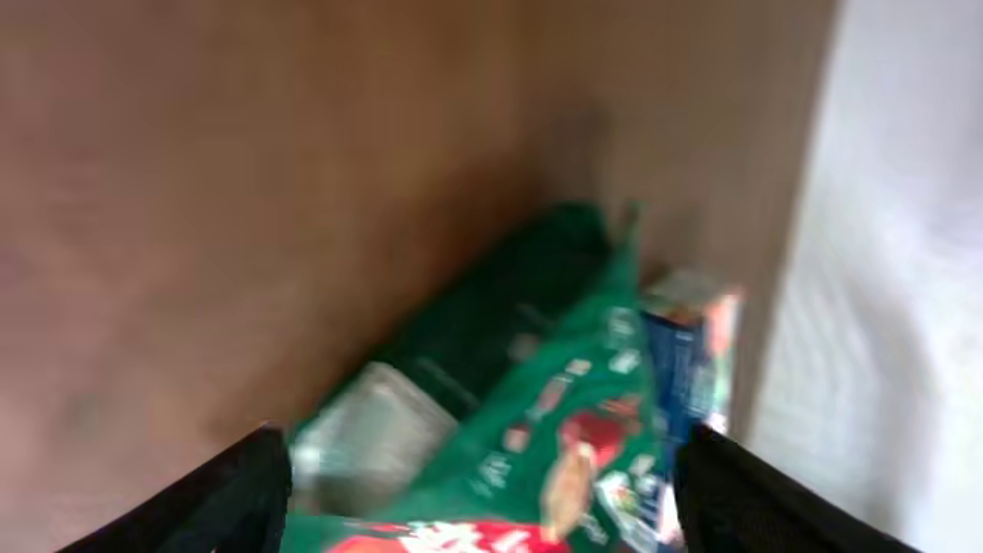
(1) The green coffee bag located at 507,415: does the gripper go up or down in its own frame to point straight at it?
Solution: down
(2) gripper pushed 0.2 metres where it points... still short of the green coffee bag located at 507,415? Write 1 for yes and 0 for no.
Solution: 0
